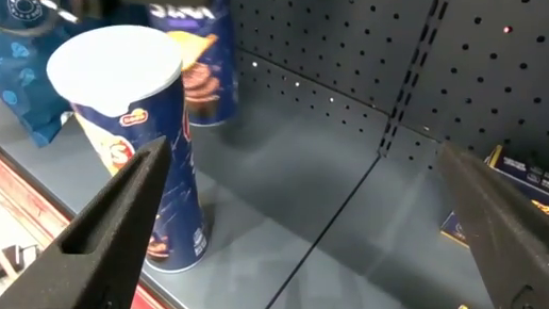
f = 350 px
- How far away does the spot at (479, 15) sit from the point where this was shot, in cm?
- about 30.5 cm
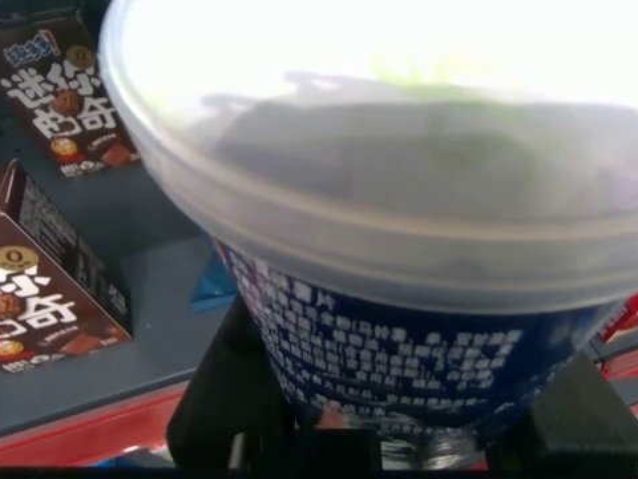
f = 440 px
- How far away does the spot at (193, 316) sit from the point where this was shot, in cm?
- about 34.7 cm
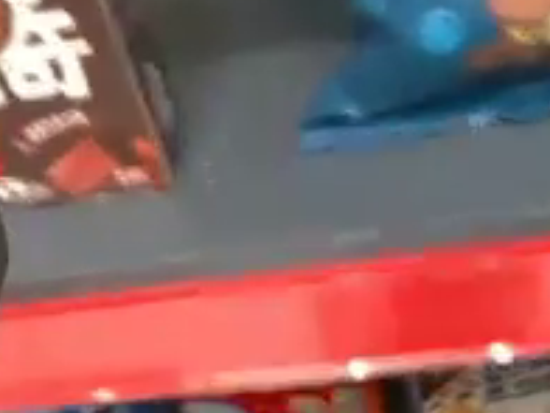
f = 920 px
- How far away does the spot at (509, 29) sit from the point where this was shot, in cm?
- about 30.3 cm
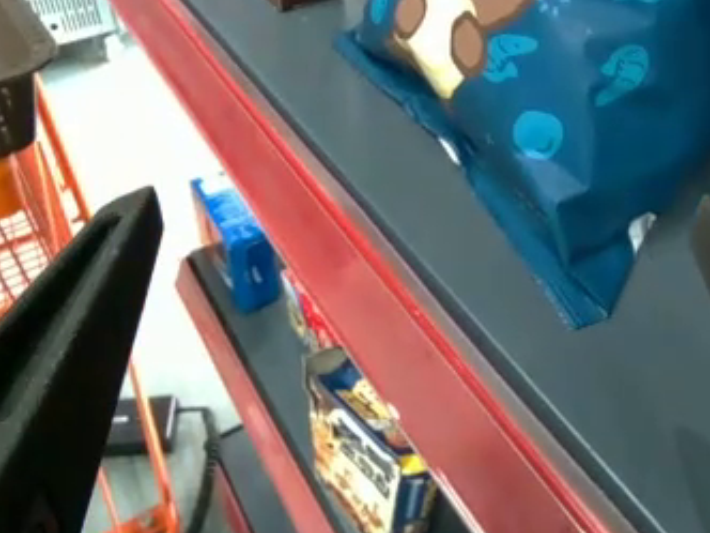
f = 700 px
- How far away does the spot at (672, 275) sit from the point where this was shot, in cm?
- about 26.0 cm
